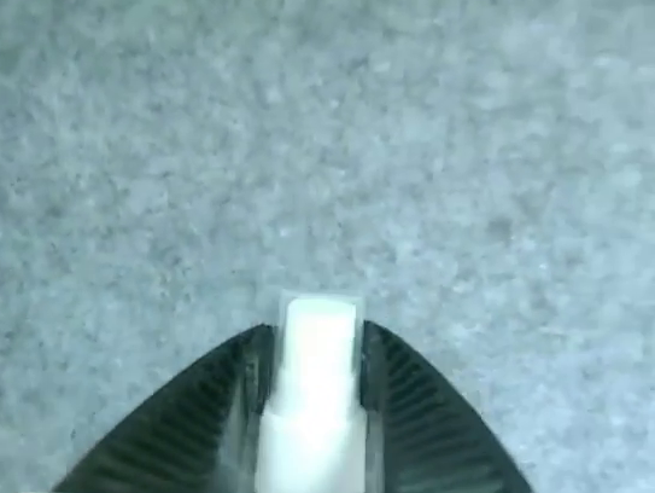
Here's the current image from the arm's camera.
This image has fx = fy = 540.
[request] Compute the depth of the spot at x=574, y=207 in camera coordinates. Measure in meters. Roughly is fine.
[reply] 0.12m
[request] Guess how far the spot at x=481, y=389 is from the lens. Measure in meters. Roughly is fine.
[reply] 0.12m
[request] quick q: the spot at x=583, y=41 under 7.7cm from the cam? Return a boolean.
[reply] False
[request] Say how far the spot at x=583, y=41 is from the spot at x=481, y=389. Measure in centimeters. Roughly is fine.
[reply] 8cm
